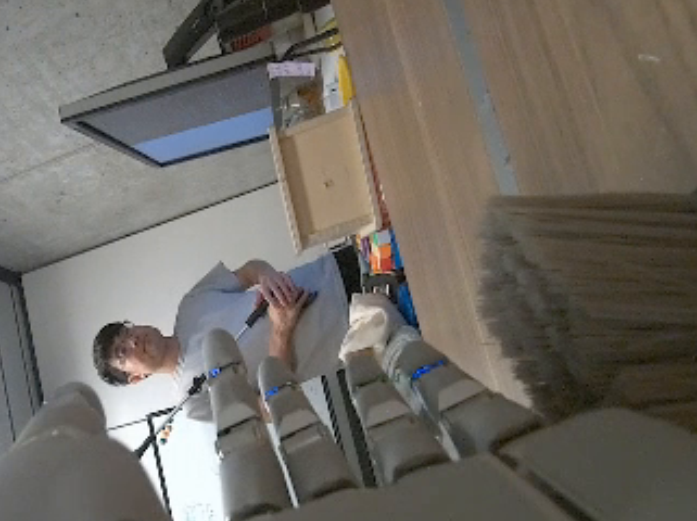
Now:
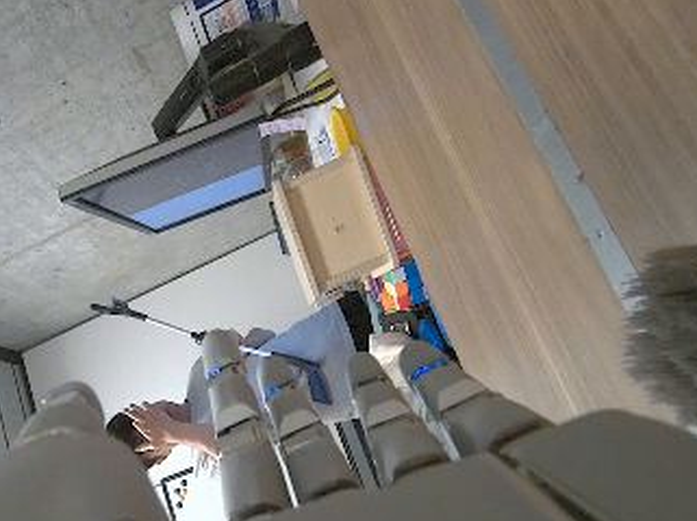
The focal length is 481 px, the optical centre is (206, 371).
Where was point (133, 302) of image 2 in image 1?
[137, 236]
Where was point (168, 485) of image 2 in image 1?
[153, 422]
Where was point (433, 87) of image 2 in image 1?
[411, 52]
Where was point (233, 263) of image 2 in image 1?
[241, 207]
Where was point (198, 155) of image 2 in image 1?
[205, 89]
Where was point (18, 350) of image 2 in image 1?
[17, 272]
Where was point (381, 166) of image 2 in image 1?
[369, 124]
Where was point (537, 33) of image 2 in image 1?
[485, 14]
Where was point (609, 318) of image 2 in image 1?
hidden
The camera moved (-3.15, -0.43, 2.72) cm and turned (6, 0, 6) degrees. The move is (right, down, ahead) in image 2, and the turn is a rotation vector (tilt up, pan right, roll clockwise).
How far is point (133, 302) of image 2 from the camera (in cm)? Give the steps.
In image 1: (137, 236)
Lens distortion: small, but non-square pixels can throw off triangulation
Depth by eye ≈ 252.8 cm
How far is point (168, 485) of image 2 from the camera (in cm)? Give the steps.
In image 1: (153, 422)
Lens distortion: small, but non-square pixels can throw off triangulation
Depth by eye ≈ 206.7 cm
